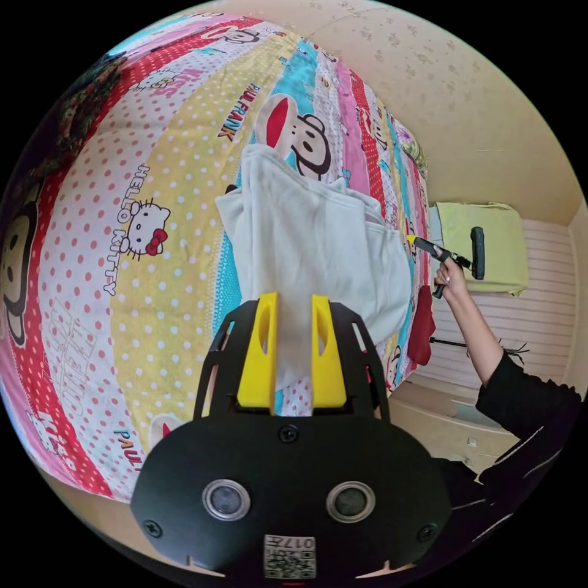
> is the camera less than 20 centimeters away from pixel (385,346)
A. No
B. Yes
A
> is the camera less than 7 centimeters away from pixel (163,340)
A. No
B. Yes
A
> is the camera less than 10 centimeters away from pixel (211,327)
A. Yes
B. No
B
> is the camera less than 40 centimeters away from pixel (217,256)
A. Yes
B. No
A
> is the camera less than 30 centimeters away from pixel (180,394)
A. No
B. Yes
B
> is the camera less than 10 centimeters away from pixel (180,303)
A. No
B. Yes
A
